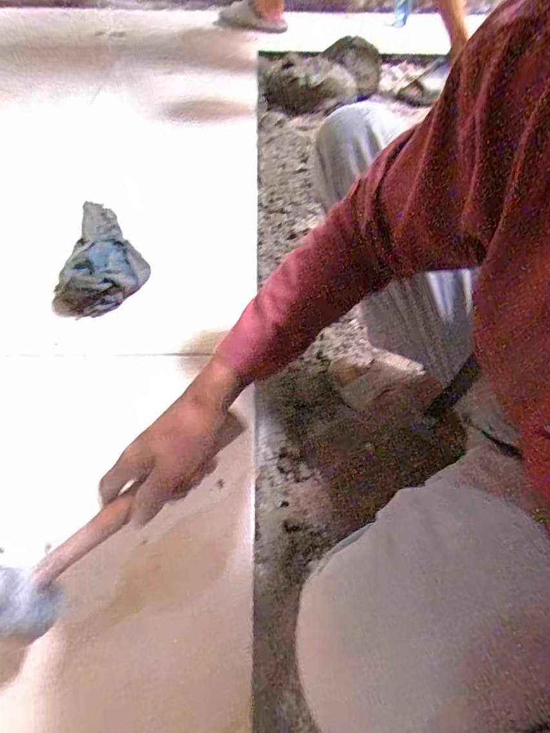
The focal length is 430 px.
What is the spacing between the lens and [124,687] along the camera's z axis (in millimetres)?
434

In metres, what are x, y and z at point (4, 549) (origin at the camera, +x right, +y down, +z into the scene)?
(-0.325, 0.220, 0.517)

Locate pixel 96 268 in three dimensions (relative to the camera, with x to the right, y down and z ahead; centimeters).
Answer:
(-30.5, -16.8, 74.2)

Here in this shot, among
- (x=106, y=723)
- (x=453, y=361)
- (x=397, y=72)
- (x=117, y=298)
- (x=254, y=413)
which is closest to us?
(x=106, y=723)

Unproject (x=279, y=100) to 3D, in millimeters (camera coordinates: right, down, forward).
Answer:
(18, -892, 1454)

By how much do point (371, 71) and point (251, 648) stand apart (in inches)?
68.34

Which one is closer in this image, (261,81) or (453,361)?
(453,361)

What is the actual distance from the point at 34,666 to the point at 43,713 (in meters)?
0.043

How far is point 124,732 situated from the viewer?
1.351 ft

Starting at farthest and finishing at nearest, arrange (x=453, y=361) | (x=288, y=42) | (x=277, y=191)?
(x=288, y=42) > (x=277, y=191) > (x=453, y=361)

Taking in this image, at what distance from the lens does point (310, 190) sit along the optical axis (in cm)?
107.1

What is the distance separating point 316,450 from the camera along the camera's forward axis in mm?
644

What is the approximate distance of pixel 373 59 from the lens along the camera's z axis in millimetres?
1533

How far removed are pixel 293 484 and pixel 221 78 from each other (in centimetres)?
136.2

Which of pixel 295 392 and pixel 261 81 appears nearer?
pixel 295 392

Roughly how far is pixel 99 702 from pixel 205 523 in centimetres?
19.9

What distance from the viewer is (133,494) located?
15.63 inches

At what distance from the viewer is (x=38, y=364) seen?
694 mm

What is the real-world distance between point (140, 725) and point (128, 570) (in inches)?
5.76

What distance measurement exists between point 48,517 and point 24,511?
34 mm

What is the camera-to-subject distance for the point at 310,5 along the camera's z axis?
6.653 feet

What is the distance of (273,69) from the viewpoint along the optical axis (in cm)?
152.1

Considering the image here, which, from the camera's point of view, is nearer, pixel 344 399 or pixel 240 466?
pixel 240 466
